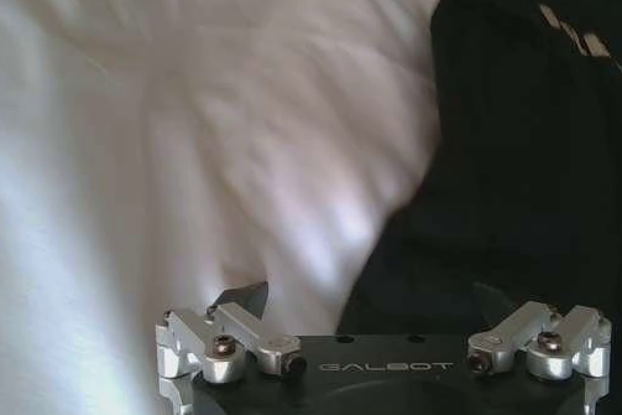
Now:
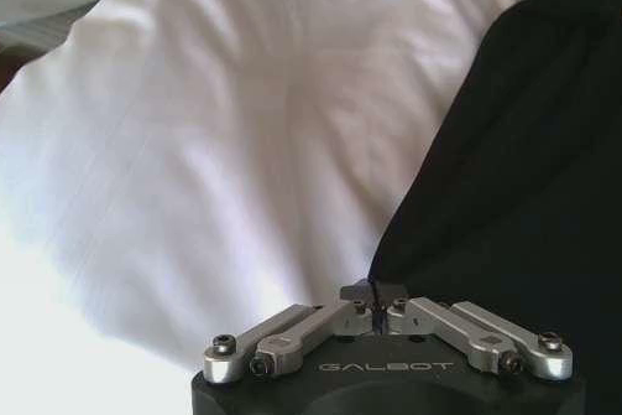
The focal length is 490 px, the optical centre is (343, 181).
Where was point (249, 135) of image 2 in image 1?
[71, 125]
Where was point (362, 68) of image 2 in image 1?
[250, 51]
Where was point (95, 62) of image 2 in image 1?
out of view
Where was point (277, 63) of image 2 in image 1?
[134, 36]
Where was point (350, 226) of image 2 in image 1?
[214, 243]
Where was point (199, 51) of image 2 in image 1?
[10, 9]
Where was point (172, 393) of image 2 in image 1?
out of view
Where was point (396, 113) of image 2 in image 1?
[285, 105]
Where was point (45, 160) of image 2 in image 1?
out of view
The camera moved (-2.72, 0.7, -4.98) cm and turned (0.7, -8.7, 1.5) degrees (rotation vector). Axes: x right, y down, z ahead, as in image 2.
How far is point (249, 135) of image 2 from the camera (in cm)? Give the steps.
Match in image 1: (71, 125)
Lens distortion: small
Corrected for the turn = (71, 125) rotated by (-0.7, 8.7, -1.5) degrees = (160, 140)
Shift in x = 160 - 249 = -89 px
Pixels from centre = 160 - 343 = -183 px
Depth = (focal length * move right - pixels from centre * move ahead) / shift = (490 * (-2.72) - (-183) * (-4.98)) / (-89) = (-1332.8 - 911.34) / (-89) = -2244.14 / (-89) = 25.2 cm
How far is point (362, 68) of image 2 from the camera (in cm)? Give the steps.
Match in image 1: (250, 51)
Lens distortion: small
Corrected for the turn = (250, 51) rotated by (-0.7, 8.7, -1.5) degrees = (322, 61)
Shift in x = 322 - 362 = -40 px
Pixels from centre = 322 - 343 = -21 px
Depth = (focal length * move right - pixels from centre * move ahead) / shift = (490 * (-2.72) - (-21) * (-4.98)) / (-40) = (-1332.8 - 104.58) / (-40) = -1437.38 / (-40) = 35.9 cm
